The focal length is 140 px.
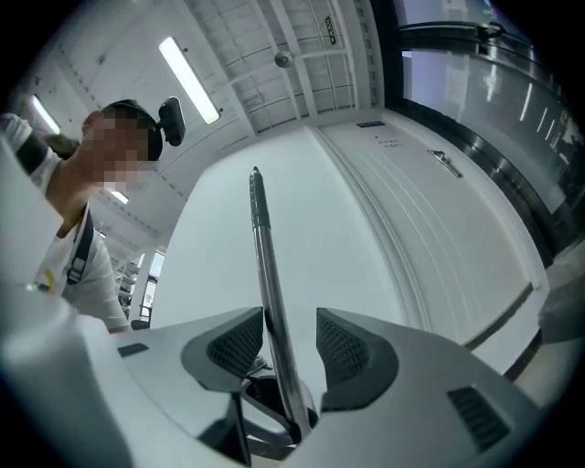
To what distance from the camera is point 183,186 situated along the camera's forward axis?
2.262 m

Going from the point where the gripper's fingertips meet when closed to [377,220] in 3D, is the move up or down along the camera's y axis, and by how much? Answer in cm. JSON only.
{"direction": "up", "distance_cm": 11.7}

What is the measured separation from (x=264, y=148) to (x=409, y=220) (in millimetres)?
1456

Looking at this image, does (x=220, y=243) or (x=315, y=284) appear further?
(x=220, y=243)

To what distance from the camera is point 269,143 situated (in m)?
1.389

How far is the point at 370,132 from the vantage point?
102.2cm

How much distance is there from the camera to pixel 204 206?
3.488ft

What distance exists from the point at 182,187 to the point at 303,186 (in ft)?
9.151

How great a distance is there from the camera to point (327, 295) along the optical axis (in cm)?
46.9

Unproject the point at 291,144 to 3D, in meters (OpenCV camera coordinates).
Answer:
(0.001, -0.876, 1.196)

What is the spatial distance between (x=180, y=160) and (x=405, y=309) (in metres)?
3.145

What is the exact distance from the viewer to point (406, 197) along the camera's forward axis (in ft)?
1.925

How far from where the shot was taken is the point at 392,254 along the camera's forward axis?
0.461m

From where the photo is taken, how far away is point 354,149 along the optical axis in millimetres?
921

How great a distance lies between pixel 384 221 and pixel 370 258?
0.630ft

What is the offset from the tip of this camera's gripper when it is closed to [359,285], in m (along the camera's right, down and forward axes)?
(0.254, 0.128, 0.346)

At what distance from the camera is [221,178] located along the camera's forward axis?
1.250m

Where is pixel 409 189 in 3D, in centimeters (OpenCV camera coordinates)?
(65.2, -25.3, 60.6)

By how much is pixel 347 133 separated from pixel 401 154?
1.862 ft

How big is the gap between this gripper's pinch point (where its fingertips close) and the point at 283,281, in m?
0.459

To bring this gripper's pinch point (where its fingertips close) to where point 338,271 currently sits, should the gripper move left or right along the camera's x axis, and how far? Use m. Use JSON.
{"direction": "right", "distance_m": 0.189}

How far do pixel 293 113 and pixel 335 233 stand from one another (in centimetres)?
201.7

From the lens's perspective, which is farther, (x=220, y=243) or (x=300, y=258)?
(x=220, y=243)

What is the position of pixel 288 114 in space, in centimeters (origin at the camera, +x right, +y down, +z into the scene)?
(-3.7, -173.1, 160.8)

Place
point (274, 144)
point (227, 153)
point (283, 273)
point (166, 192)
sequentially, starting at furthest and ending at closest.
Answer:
point (166, 192) > point (227, 153) > point (274, 144) > point (283, 273)

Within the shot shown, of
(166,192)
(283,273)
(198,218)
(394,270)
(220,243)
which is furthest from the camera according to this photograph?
(166,192)
